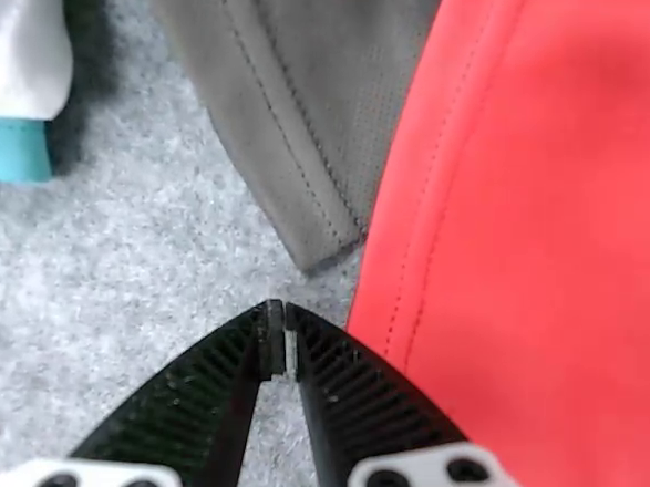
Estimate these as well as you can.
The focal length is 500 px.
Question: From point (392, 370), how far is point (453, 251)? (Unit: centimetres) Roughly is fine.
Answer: 4 centimetres

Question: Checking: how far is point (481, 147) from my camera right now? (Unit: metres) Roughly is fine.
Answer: 0.12 metres

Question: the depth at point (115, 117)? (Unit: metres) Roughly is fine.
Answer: 0.12 metres

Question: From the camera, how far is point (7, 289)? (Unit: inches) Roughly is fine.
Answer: 5 inches

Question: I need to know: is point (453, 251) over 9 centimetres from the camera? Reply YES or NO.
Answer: YES

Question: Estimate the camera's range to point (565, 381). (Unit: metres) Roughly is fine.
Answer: 0.13 metres

